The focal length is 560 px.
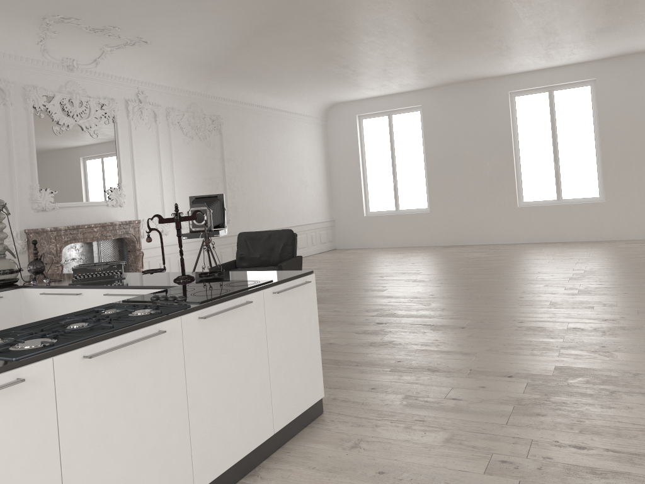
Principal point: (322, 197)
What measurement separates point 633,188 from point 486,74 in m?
3.88

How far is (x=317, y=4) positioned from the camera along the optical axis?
7.13 meters

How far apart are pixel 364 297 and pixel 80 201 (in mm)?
4187

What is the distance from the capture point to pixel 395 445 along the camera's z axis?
293cm

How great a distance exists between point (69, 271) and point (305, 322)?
558cm

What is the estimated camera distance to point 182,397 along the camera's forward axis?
93.0 inches

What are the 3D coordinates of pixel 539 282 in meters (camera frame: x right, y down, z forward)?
(2.89, 1.13, 7.42)

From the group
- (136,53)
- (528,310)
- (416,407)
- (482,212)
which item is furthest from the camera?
(482,212)

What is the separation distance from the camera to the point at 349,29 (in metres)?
8.27

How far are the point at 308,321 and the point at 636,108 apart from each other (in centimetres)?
1077

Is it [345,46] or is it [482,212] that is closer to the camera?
[345,46]

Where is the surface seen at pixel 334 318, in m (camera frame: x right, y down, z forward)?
(0.14, 1.34, 6.17)

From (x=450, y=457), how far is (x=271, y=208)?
31.6ft

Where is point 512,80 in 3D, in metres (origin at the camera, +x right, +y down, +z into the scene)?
(4.30, -2.63, 12.60)

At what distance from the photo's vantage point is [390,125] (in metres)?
14.1

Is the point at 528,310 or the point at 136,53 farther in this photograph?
the point at 136,53

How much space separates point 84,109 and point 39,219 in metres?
1.73

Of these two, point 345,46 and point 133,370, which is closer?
point 133,370

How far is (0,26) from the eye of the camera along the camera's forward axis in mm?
6787

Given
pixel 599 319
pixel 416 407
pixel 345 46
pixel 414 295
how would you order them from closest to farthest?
pixel 416 407 < pixel 599 319 < pixel 414 295 < pixel 345 46

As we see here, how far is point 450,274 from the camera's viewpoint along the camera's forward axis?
8.75m

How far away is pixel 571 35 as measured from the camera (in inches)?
379

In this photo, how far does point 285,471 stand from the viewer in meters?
2.74
